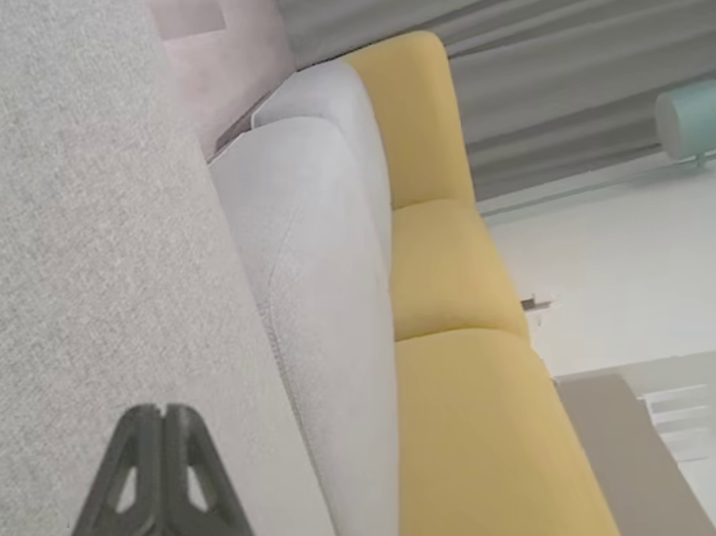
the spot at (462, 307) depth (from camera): 6.2 ft.
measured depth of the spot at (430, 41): 9.5 ft.
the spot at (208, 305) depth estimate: 1.1 ft.
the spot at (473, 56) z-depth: 12.1 ft.
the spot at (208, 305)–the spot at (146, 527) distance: 0.9 ft.
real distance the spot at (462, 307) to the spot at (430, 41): 4.6 ft.
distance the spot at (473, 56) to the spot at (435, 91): 3.1 ft.
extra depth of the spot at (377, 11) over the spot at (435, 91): 2.5 ft.
